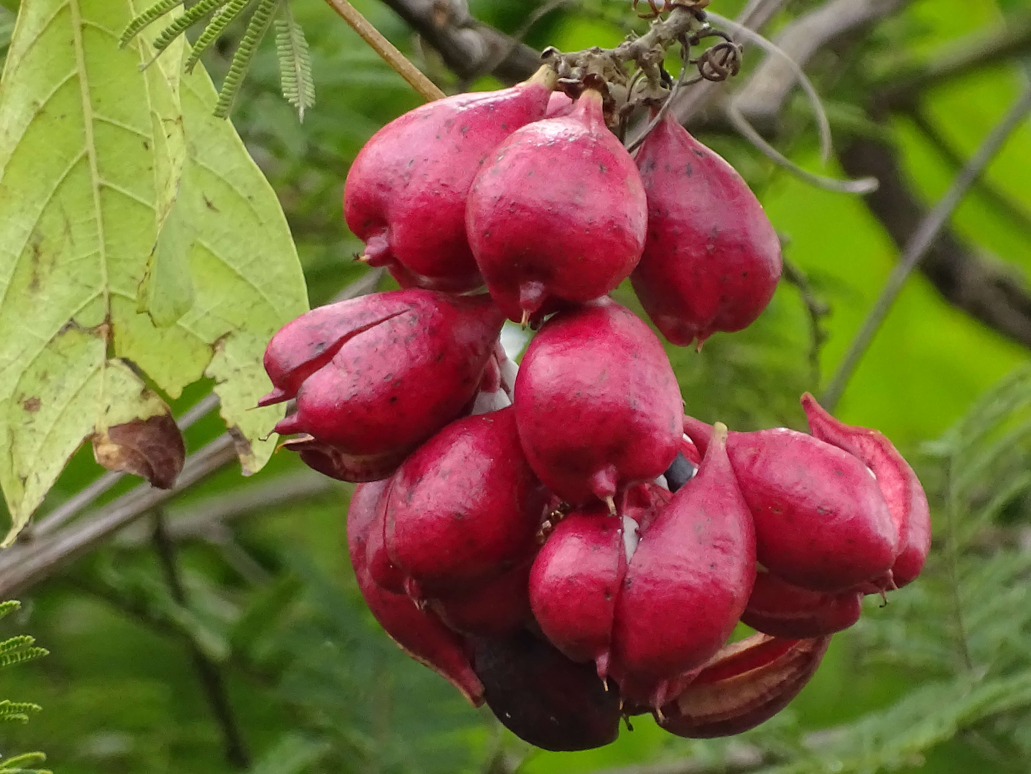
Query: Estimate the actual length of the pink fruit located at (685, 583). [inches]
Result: Around 1.1 in, longest side.
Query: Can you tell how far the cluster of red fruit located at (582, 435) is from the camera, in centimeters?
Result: Roughly 19.4 cm from the viewpoint.
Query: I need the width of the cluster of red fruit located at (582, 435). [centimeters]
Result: Something like 7.0 cm.
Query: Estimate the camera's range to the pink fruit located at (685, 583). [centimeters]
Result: About 19.6 cm.
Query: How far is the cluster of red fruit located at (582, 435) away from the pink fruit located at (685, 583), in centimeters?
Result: Somewhere around 1.7 cm.
